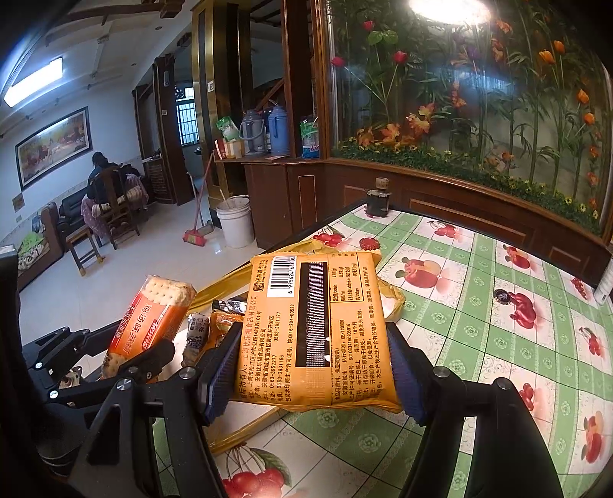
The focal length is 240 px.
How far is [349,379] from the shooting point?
89 mm

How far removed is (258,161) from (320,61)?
783 mm

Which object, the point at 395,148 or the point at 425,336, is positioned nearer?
the point at 425,336

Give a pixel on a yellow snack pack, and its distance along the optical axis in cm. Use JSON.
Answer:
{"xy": [314, 333], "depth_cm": 10.3}

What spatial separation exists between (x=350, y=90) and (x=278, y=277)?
4.641 feet

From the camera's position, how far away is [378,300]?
0.374 ft

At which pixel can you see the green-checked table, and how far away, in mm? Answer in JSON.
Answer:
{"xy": [498, 345], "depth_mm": 231}

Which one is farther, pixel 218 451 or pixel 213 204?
pixel 213 204

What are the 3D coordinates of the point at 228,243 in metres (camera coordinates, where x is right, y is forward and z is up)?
(-0.743, 1.976, 0.180)

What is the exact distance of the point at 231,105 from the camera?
164.6 centimetres

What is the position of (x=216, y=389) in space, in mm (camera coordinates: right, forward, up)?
(-34, 70, -44)

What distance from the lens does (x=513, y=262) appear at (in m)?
0.37

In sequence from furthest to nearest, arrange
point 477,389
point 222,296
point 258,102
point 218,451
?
point 258,102
point 222,296
point 218,451
point 477,389

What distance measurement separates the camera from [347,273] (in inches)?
4.94

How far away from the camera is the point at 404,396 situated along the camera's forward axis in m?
0.07

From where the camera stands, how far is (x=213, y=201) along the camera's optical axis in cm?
221.2

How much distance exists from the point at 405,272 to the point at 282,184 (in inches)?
48.62

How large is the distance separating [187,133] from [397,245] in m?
5.21

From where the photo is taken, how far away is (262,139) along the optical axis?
1.48 m
